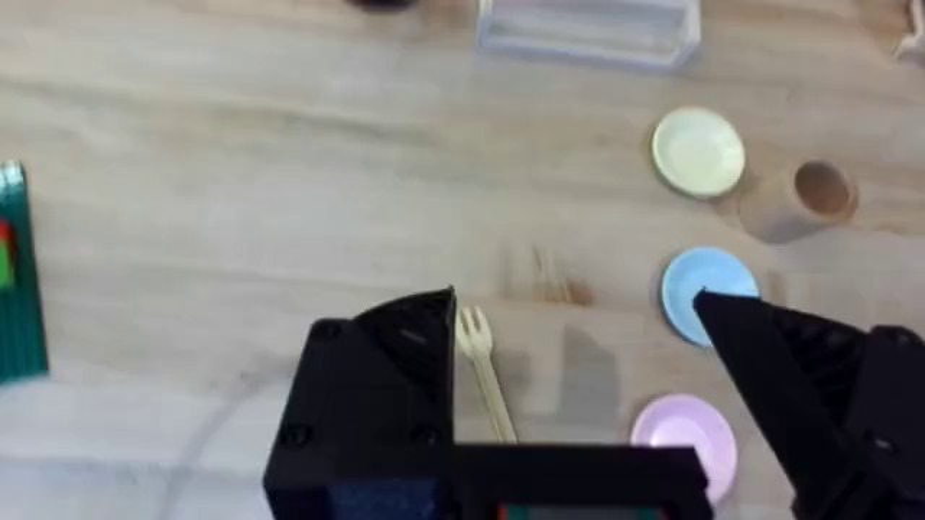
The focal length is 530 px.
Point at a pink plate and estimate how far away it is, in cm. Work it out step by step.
Pixel: (680, 421)
Endpoints: (647, 406), (734, 471)
Apparent span = √((734 - 647)² + (471 - 406)²) = 109 px
True span ≈ 7.6 cm
Depth = focal length × true span / apparent span = 530 × 7.6 / 109 = 37.0 cm
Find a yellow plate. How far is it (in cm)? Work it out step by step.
Pixel: (698, 149)
Endpoints: (658, 127), (739, 177)
Apparent span = √((739 - 658)² + (177 - 127)²) = 95 px
True span ≈ 8.0 cm
Depth = focal length × true span / apparent span = 530 × 8.0 / 95 = 44.6 cm
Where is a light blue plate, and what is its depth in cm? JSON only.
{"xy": [704, 267], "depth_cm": 42.1}
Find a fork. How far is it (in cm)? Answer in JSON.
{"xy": [473, 331], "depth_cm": 39.3}
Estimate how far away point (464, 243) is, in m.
0.412
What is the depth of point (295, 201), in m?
0.407
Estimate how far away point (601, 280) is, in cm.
41.6
